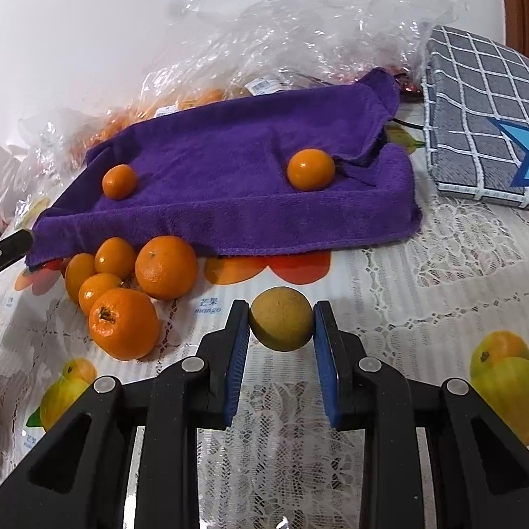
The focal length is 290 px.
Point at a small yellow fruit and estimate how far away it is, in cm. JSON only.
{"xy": [281, 324], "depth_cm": 10.2}
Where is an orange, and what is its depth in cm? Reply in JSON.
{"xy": [123, 324], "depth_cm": 13.1}
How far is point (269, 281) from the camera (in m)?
0.17
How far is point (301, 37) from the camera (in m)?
0.34
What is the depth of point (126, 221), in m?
0.19
